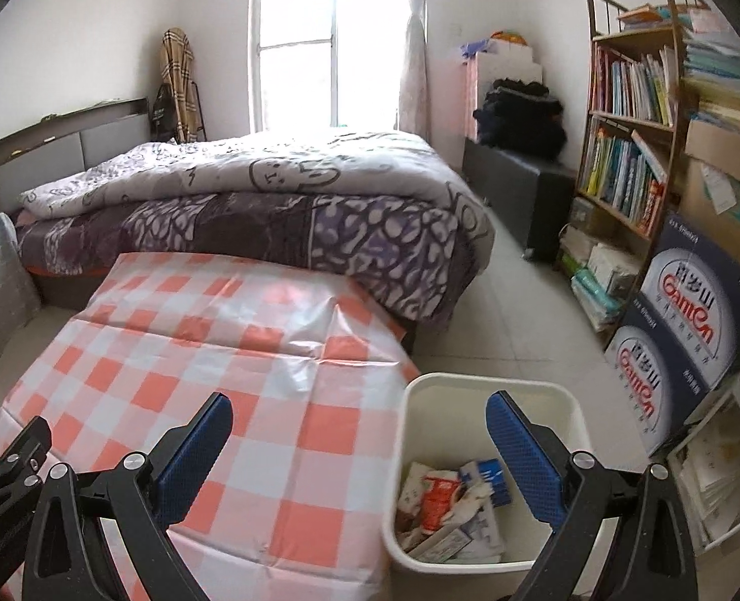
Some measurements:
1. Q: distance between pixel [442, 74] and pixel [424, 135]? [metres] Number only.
0.55
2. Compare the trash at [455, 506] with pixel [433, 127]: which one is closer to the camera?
trash at [455, 506]
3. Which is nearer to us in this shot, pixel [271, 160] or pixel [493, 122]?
pixel [271, 160]
